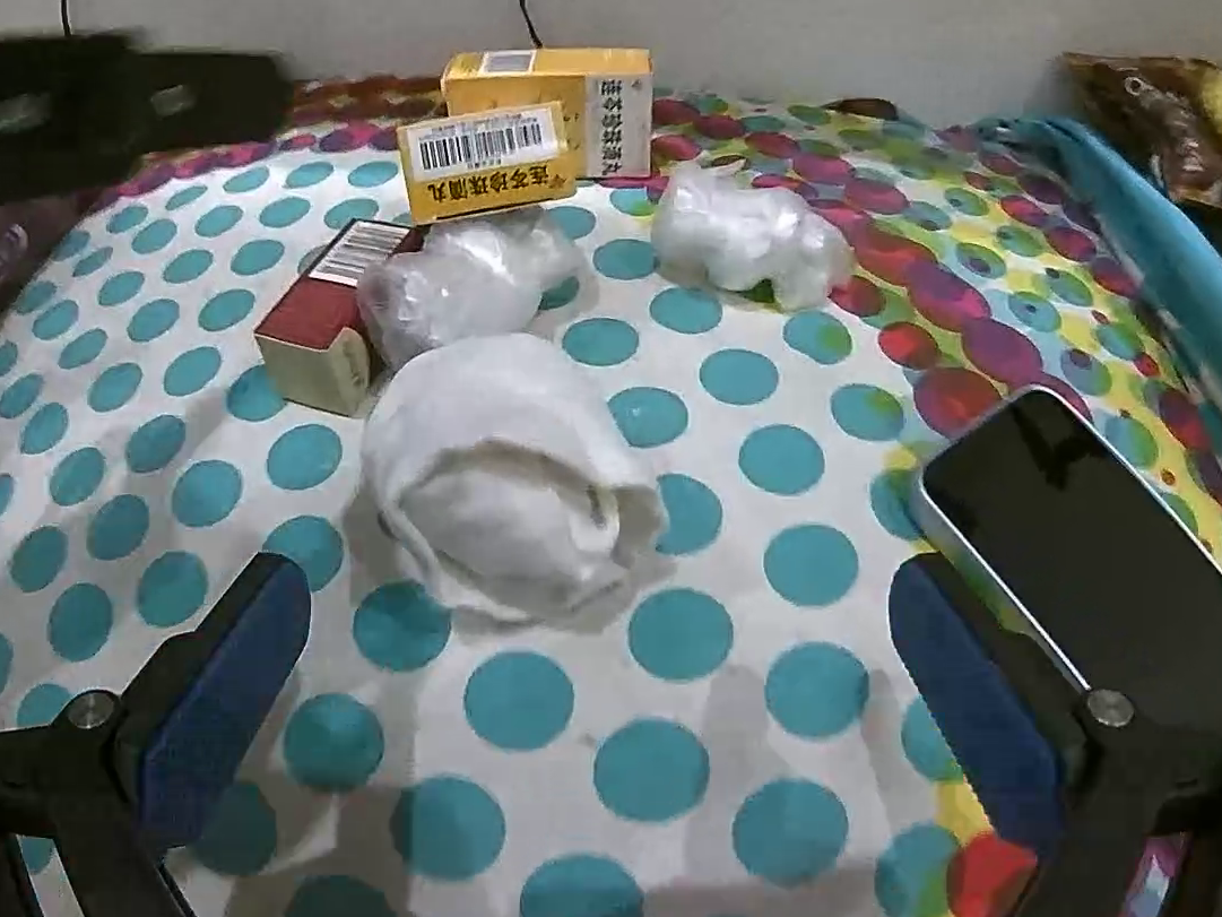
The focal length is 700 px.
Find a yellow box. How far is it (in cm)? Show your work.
Pixel: (497, 159)
Edges: (403, 176), (568, 146)
Span in pixels = √((568 - 403)² + (176 - 146)²) = 168 px
True span ≈ 5.0 cm
Depth = focal length × true span / span in pixels = 700 × 5.0 / 168 = 20.8 cm
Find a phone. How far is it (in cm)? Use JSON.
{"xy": [1056, 531], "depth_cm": 15.8}
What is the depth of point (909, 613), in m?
0.101
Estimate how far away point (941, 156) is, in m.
0.328
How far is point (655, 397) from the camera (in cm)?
21.0
